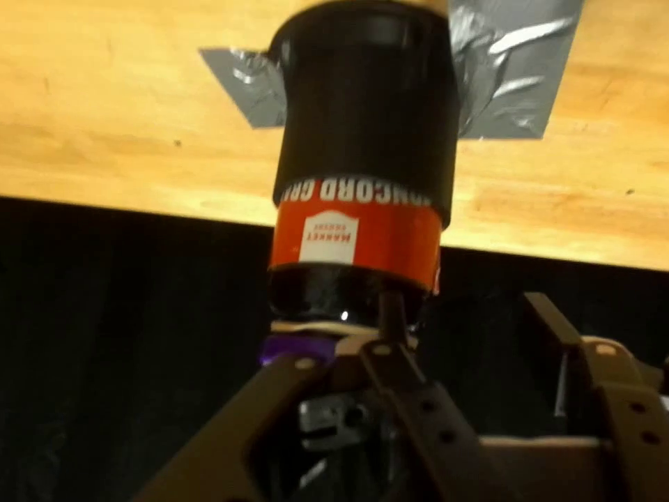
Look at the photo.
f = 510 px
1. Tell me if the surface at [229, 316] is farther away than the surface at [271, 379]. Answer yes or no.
yes
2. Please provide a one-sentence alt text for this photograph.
A robotic gripper reaches towards an upside-down container with an orange label, which is held in a black cylinder beside a wooden board.
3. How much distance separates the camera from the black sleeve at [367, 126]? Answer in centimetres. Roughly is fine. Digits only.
20
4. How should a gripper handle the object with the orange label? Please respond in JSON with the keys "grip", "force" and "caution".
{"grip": "Close the fingers evenly around the body of the container", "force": "Firm enough to prevent slipping, but not enough to crush it", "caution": "Draw it out slowly along the axis of the black holder and avoid twisting it sideways"}
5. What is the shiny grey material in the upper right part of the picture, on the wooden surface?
It appears to be a piece of silver duct tape.
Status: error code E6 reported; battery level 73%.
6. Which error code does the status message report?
The status message reports error code E6.
